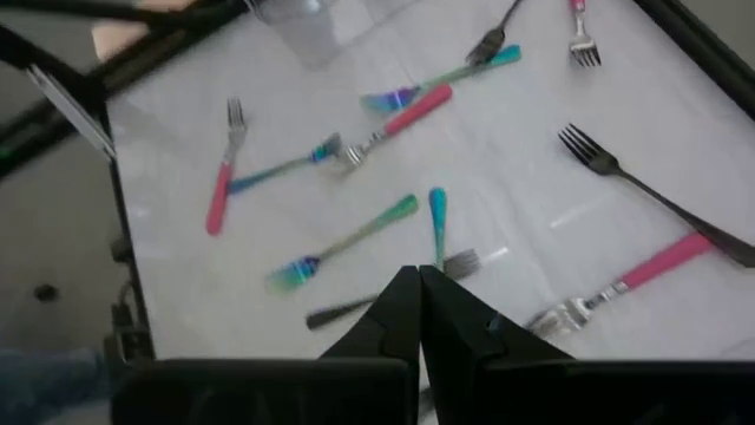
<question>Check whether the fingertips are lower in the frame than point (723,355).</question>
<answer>Nope.</answer>
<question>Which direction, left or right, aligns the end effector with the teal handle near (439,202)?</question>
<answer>right</answer>
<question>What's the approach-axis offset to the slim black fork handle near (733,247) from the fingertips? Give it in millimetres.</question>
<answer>Close to 215 mm.</answer>
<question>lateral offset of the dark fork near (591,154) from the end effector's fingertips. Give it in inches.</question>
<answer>Should be 8.5 in to the right.</answer>
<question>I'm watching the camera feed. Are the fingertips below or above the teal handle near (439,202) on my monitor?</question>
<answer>The fingertips appear below the teal handle near (439,202) in the picture.</answer>
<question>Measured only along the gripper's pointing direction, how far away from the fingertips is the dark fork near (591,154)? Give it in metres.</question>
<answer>Close to 0.304 m.</answer>
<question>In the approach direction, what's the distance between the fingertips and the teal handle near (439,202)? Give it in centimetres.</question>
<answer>32.0 cm more.</answer>
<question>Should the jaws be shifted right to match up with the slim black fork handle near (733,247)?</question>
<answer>yep</answer>
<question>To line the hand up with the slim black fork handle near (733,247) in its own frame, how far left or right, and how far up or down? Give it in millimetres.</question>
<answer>Move 310 mm to the right and 92 mm down.</answer>
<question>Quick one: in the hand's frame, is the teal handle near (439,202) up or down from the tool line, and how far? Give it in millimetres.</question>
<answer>In the tool frame, the vertical correction needed to align with the teal handle near (439,202) is 85 mm down.</answer>
